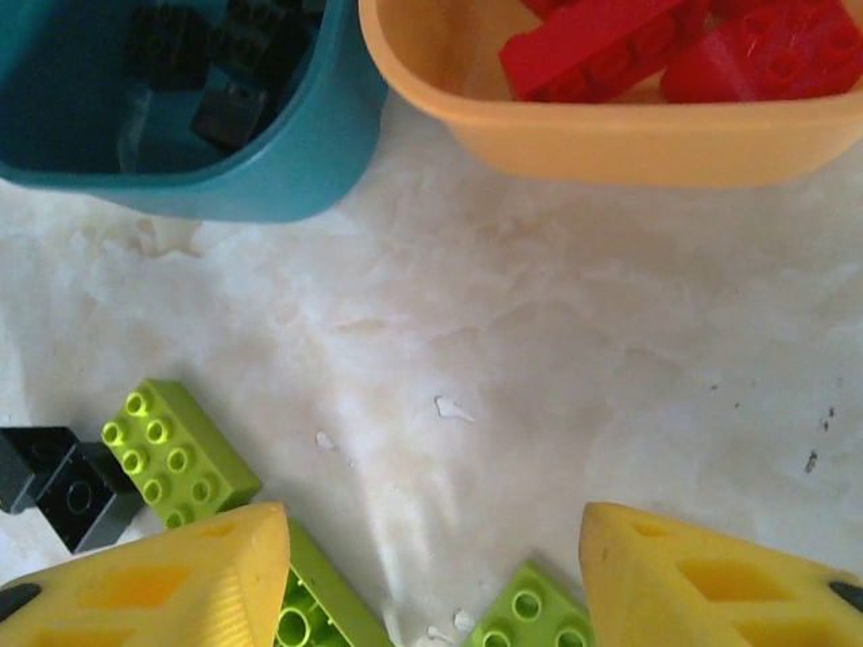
If the lime brick at pixel x=175, y=454 were in the middle of the frame, which direction, left or right, would the camera turn to put the red lego at pixel x=798, y=47 there instead?
(A) left (B) right
B

Seen from the wrist camera, if the gripper carried a box over to the lime brick at pixel x=175, y=454, which way would the gripper move, right or left?
(A) right (B) left
B

